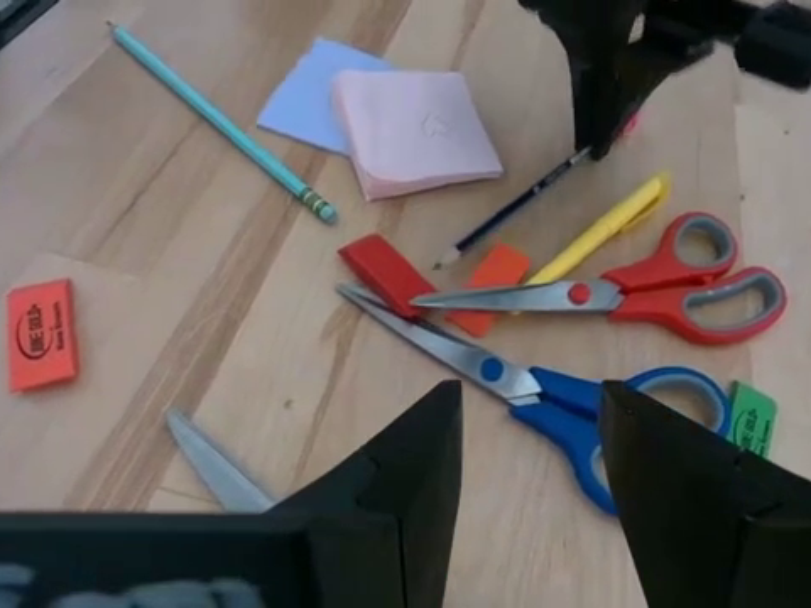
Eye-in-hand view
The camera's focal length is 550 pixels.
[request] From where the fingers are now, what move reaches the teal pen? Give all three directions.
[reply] 11.9 cm left, 2.9 cm up, 18.7 cm forward.
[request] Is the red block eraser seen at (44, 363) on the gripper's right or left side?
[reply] Left.
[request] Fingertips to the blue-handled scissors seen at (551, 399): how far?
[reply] 12.8 cm.
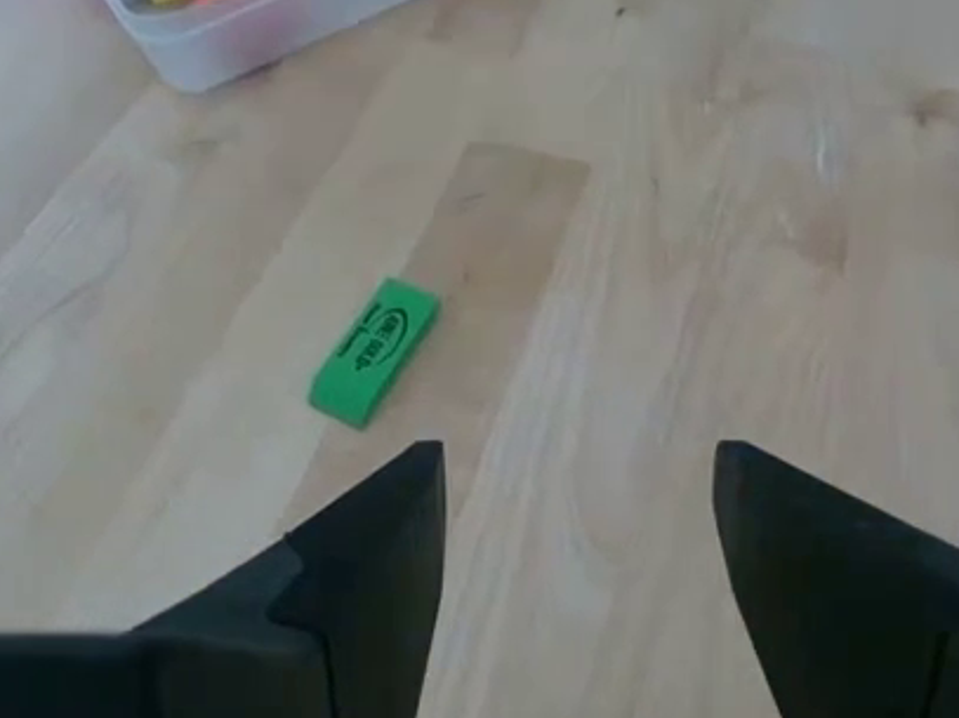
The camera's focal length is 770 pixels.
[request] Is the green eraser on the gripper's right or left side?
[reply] Left.
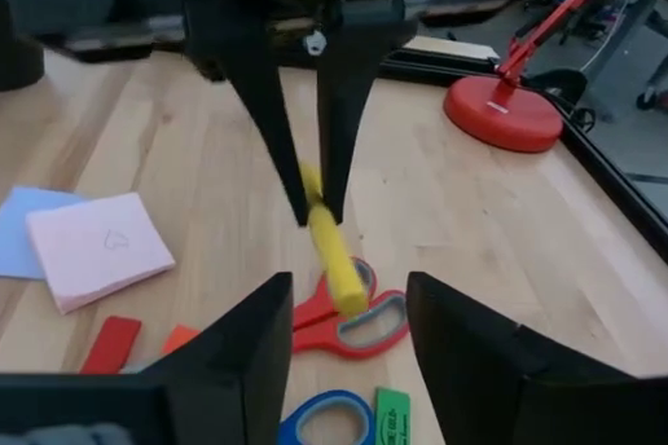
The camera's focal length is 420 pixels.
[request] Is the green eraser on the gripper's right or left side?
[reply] Right.
